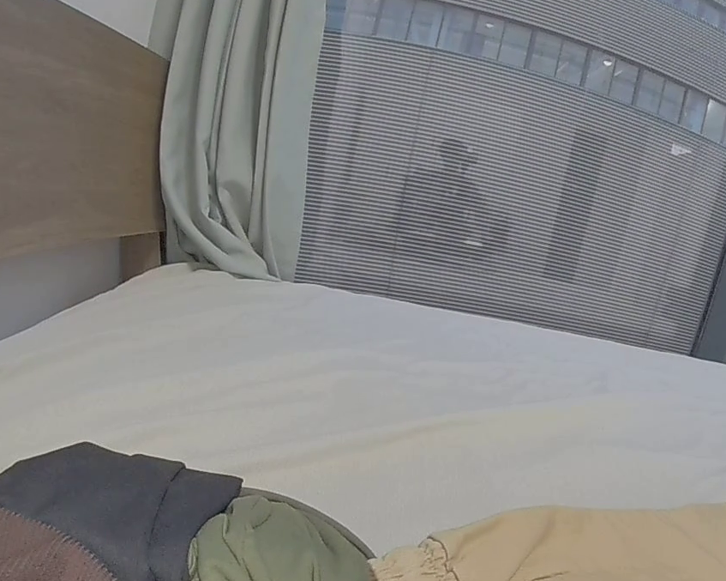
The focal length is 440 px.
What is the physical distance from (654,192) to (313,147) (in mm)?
951

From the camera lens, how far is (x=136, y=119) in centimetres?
91.3

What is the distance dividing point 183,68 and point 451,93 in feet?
2.044

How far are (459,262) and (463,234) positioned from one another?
74 mm

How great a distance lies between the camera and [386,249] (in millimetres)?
1202

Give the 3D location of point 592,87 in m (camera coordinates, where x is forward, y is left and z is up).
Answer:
(1.104, -0.582, 0.591)

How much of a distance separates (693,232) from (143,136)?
1.461 meters

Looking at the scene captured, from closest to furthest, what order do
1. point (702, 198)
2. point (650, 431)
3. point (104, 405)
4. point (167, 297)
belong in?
point (104, 405) → point (650, 431) → point (167, 297) → point (702, 198)

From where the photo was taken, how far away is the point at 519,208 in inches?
46.01

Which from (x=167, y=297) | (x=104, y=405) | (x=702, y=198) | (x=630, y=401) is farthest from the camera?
(x=702, y=198)

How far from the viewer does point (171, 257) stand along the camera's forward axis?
1.060 meters

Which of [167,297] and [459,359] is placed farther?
[167,297]

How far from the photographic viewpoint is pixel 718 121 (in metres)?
1.079

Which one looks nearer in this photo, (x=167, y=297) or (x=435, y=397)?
(x=435, y=397)

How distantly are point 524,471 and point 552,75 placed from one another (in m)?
1.123

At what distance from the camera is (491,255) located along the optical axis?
1.194m

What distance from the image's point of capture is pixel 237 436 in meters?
0.367

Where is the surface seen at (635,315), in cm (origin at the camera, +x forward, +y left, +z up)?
(119.2, -81.9, -4.4)

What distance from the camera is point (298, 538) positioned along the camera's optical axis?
0.206 meters

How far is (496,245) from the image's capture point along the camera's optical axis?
1188 mm

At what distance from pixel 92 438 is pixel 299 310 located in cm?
50.5

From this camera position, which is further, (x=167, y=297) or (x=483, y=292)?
(x=483, y=292)

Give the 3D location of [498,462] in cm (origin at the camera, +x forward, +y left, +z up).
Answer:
(36.3, -11.7, -15.2)
